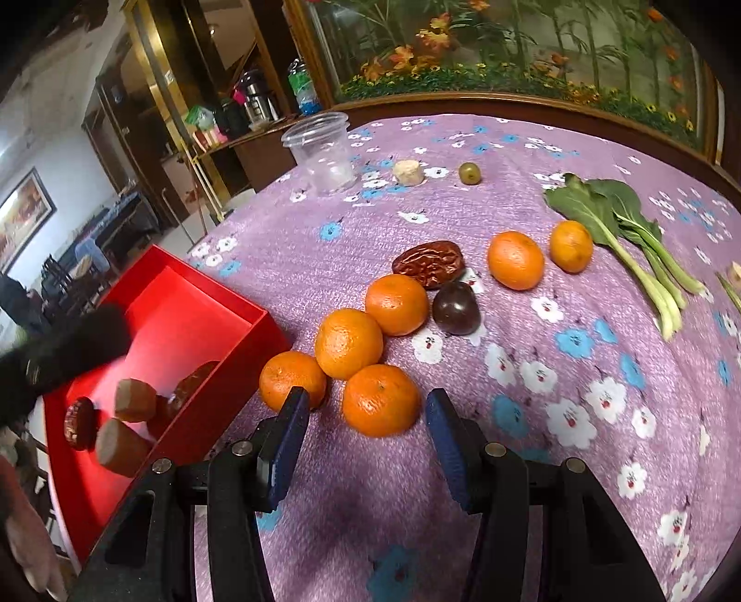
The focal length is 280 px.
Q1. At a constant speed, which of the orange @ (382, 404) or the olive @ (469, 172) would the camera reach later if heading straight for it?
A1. the olive

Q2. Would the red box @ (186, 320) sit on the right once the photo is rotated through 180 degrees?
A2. yes

